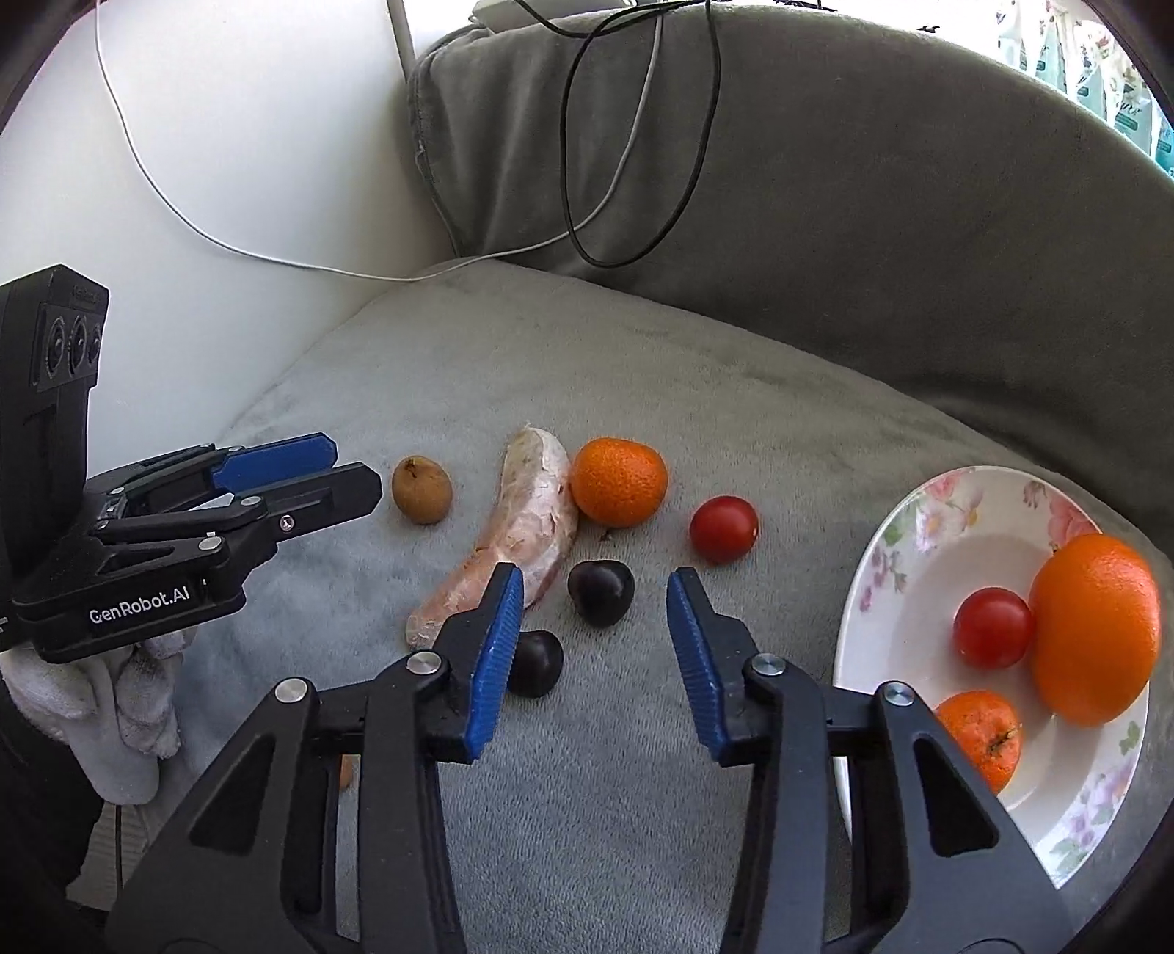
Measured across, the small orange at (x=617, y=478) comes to 3.6 cm.
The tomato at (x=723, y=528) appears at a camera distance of 15.4 cm.
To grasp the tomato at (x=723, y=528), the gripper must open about 2.6 cm.
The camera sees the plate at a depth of 13.0 cm.
